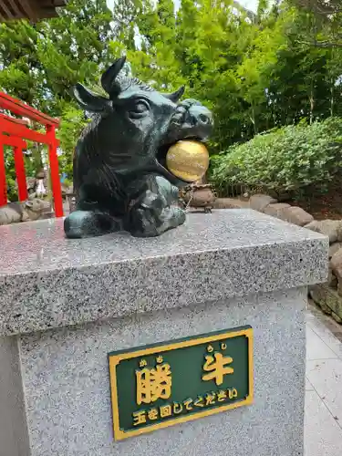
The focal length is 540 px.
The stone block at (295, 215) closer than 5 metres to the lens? yes
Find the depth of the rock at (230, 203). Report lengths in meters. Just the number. 4.45
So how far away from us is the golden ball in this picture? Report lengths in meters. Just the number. 1.53
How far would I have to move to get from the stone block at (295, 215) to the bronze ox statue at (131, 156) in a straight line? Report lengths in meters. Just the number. 2.05
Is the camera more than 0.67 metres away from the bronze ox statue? yes
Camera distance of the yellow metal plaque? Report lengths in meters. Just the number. 1.49
